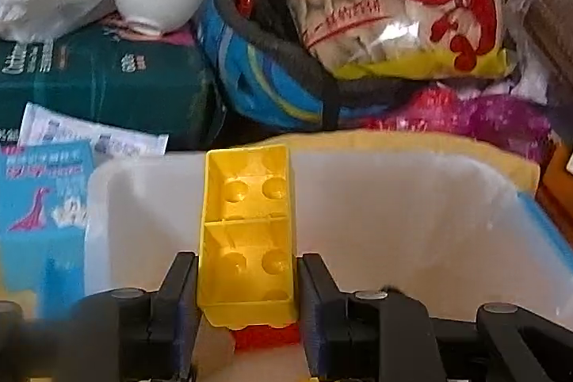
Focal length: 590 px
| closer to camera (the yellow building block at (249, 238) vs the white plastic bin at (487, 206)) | The yellow building block. |
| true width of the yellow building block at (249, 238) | 2.5 centimeters. |
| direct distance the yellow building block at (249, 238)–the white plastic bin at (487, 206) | 29.4 centimeters. |
